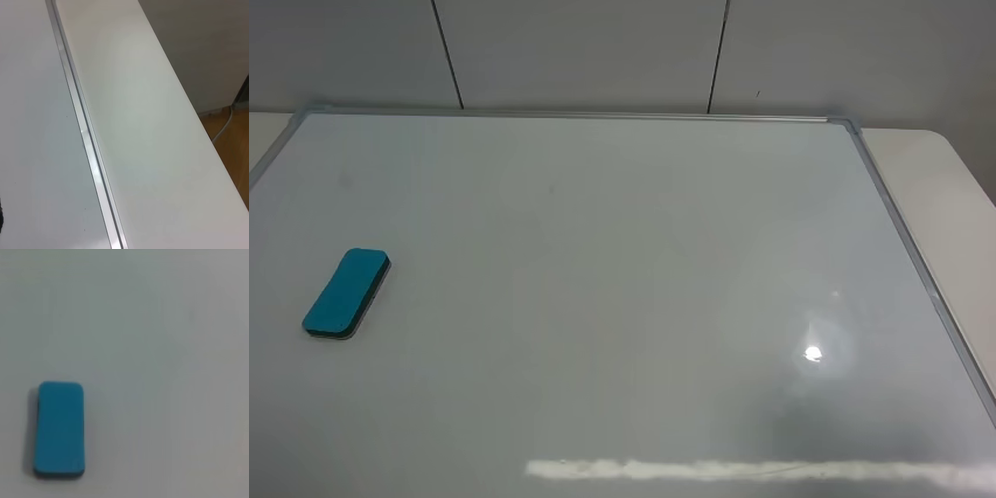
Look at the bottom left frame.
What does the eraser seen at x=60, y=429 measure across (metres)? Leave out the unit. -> 0.045
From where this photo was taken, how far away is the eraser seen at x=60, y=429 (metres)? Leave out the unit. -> 0.429
